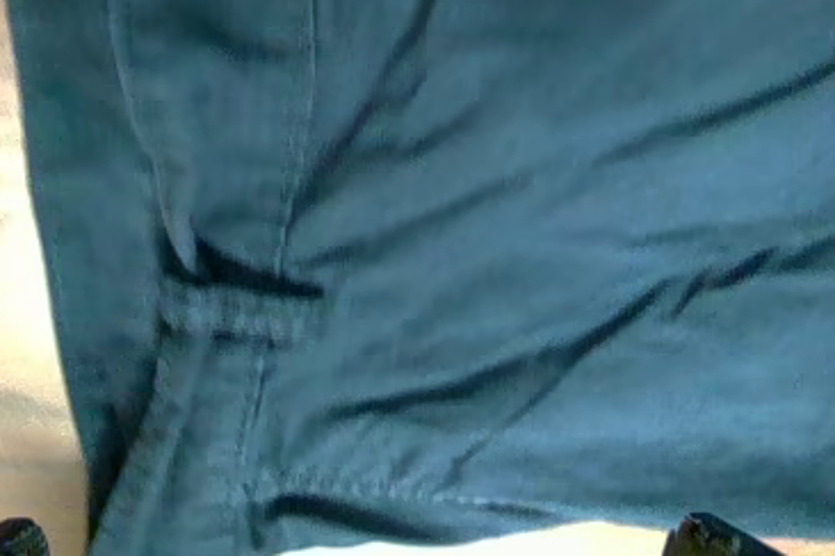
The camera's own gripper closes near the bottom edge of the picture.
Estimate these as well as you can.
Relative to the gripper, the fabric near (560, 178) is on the right.
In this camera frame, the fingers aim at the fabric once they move up.
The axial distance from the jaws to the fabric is 119 mm.
